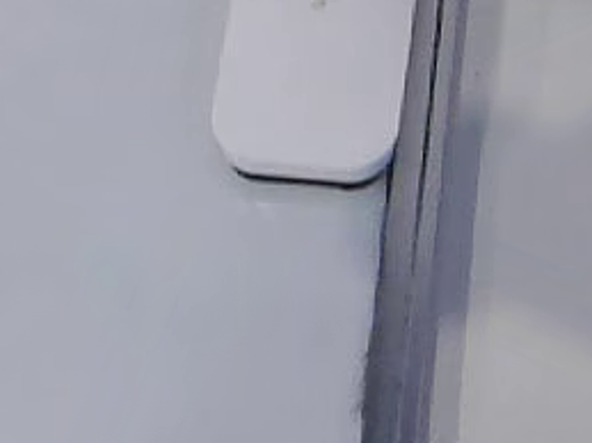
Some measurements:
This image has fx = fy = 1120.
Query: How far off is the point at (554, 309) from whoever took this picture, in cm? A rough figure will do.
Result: 36 cm.
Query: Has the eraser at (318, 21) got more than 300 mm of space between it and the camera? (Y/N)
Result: Y.
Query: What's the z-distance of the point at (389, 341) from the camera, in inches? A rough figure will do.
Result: 14 in.
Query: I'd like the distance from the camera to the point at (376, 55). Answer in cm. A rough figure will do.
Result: 37 cm.
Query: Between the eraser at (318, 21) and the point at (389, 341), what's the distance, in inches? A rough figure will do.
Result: 4 in.
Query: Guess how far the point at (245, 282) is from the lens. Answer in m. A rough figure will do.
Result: 0.37 m.
